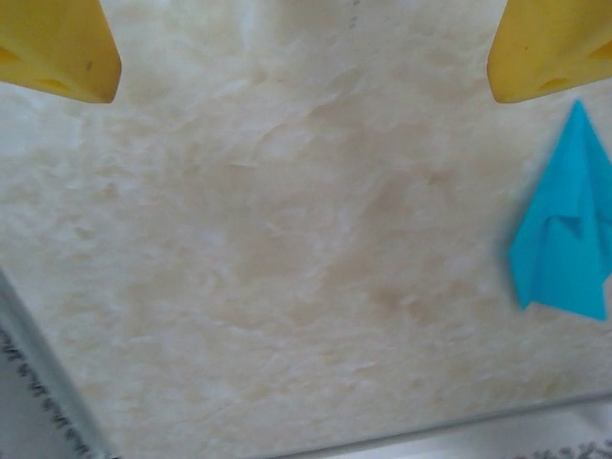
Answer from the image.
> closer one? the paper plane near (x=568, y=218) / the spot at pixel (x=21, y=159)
The spot at pixel (x=21, y=159) is closest.
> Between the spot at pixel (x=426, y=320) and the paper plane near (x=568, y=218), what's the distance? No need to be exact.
Estimated: 0.17 meters.
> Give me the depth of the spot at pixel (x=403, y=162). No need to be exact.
0.31 meters.
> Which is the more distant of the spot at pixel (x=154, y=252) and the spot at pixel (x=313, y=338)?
Probably the spot at pixel (x=313, y=338).
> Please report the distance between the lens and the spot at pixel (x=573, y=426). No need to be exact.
The camera is 0.50 meters from the spot at pixel (x=573, y=426).
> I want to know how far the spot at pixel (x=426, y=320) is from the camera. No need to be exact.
Maybe 0.40 meters.
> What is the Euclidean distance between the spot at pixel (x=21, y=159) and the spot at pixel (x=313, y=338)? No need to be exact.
My estimate is 0.30 meters.
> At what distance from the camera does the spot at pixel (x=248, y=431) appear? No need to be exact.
It's about 0.46 meters away.
